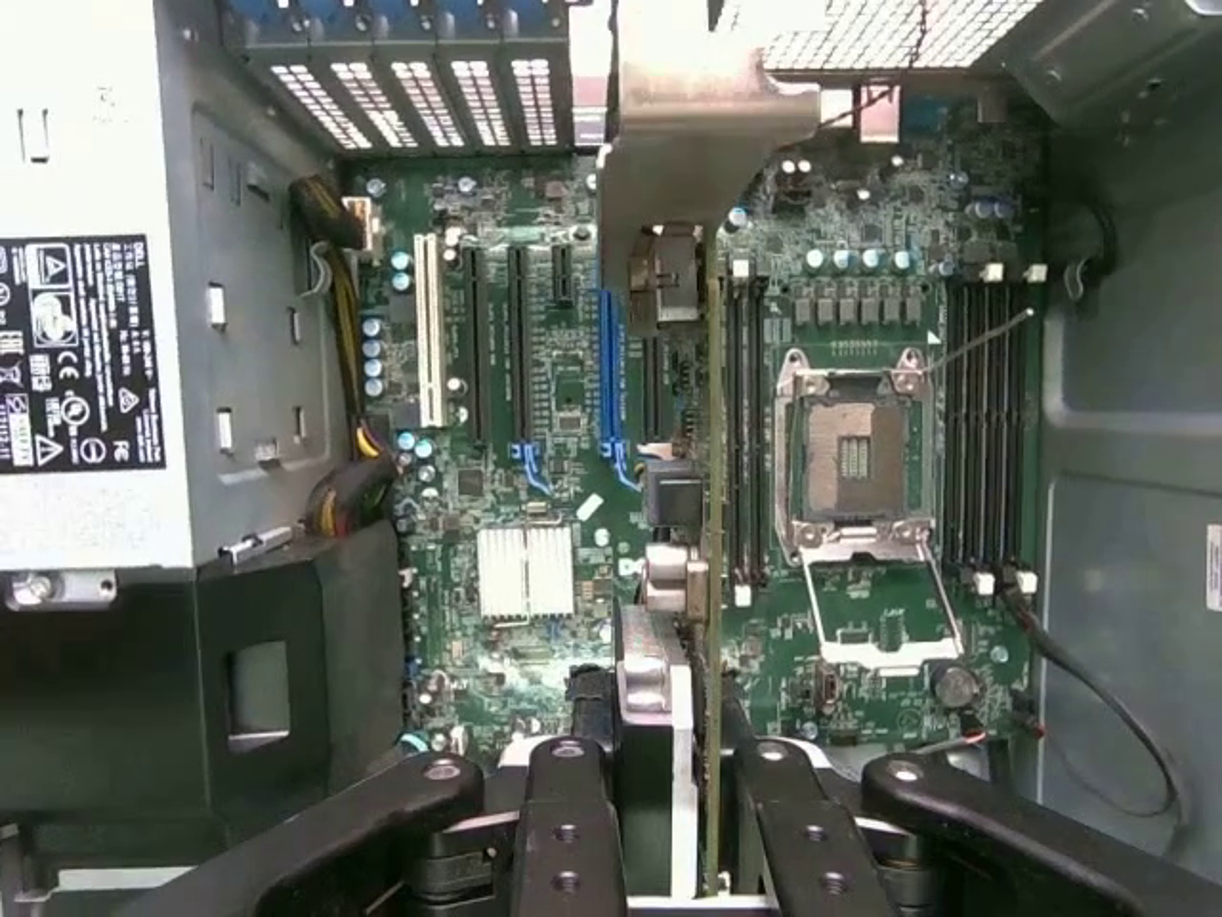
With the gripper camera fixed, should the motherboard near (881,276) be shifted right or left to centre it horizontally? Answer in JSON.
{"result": "left"}
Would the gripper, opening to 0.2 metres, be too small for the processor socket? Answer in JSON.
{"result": false}
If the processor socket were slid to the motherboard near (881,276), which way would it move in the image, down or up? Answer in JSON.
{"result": "up"}
